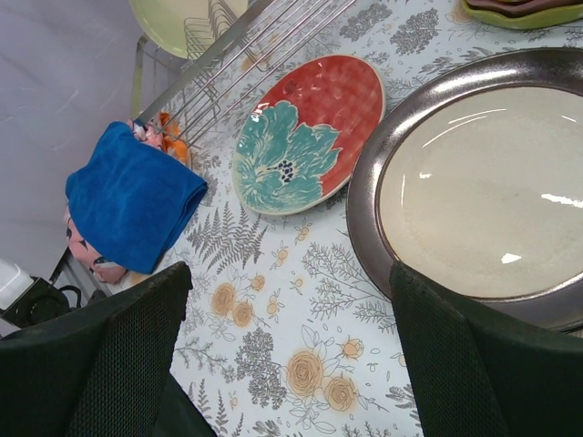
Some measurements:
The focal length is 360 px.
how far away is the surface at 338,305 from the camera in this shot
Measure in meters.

The depth is 0.339 m.

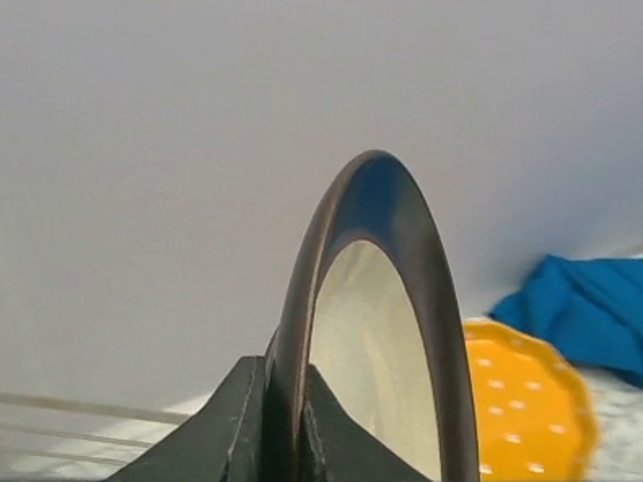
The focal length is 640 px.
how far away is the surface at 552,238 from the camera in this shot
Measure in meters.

The depth is 0.773 m.

